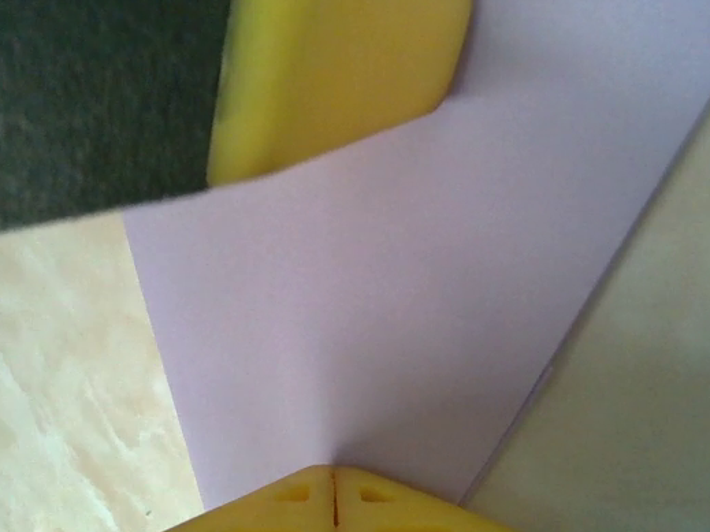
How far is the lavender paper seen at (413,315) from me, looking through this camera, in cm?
8.1 centimeters.
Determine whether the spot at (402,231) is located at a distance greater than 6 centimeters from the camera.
Yes.
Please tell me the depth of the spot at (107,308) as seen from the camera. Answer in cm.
11.9 centimeters.
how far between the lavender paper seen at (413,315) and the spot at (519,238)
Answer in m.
0.019 meters.
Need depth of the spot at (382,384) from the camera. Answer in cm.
8.6 centimeters.
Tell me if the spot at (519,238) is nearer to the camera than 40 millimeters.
No.
